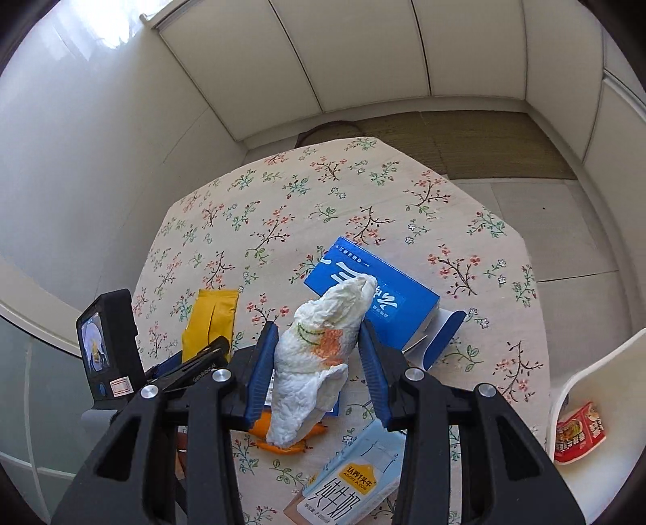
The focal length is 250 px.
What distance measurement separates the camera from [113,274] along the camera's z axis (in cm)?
45.4

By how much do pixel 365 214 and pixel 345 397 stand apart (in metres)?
0.195

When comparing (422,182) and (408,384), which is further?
(422,182)

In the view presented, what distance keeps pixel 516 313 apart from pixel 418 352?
10.9 centimetres

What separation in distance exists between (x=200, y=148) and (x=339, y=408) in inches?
35.07

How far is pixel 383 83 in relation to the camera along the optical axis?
25.57 inches

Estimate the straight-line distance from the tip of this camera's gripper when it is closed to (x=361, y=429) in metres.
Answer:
0.116

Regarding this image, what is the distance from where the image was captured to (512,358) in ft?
0.504

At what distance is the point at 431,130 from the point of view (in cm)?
68.2

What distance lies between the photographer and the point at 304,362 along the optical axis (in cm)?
10.9

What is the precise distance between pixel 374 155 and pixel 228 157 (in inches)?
30.69

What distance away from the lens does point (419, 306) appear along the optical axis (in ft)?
0.561

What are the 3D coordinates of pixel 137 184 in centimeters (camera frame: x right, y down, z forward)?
(-49.3, -22.6, 52.0)

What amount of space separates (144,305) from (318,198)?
0.344 meters

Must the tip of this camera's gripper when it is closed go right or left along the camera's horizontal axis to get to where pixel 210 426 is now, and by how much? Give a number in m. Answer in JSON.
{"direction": "left", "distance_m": 0.030}

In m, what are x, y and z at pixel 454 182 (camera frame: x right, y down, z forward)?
(0.363, -0.226, 0.564)

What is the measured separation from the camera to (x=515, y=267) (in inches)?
7.41

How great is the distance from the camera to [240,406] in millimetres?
67

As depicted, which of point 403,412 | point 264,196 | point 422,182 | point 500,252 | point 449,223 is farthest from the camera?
point 264,196

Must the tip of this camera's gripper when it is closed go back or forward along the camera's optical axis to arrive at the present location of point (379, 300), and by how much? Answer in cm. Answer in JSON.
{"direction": "forward", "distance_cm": 5.6}

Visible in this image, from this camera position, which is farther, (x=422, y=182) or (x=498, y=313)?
(x=422, y=182)

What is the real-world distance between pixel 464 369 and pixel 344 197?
0.233 metres

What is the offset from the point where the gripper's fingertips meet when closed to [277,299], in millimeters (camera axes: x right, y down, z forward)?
(-45, -1, 136)

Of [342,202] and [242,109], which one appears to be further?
[242,109]

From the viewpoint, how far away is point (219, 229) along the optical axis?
0.347 metres

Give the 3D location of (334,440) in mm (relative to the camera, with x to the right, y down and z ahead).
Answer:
(14, 150, 177)

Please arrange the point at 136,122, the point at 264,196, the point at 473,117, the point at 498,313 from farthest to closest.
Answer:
the point at 473,117 → the point at 136,122 → the point at 264,196 → the point at 498,313
